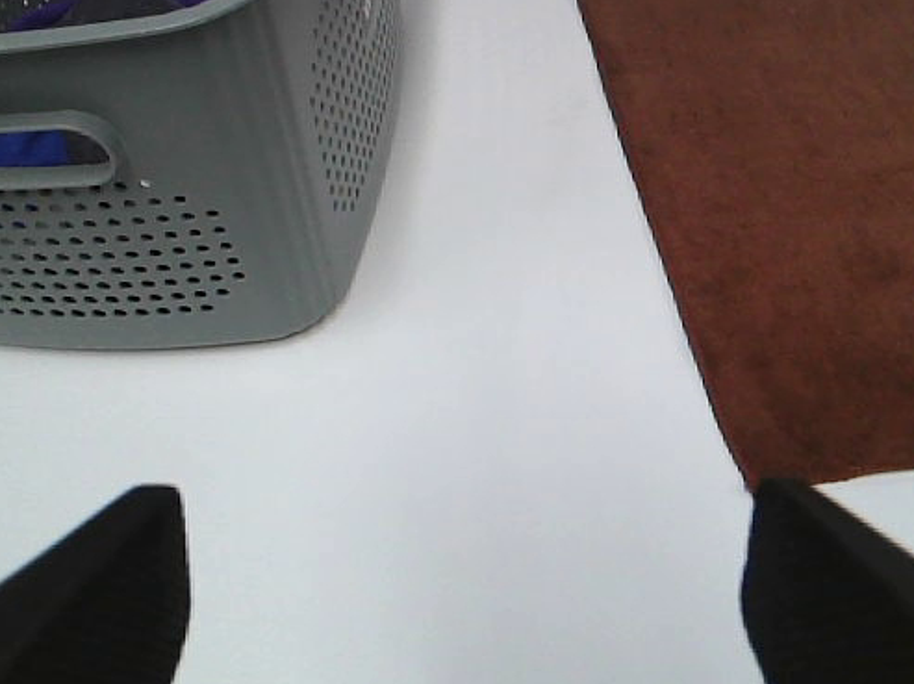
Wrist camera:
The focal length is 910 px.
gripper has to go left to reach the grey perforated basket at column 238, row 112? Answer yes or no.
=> yes
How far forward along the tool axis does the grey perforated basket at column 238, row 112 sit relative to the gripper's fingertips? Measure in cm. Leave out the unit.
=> 25.5
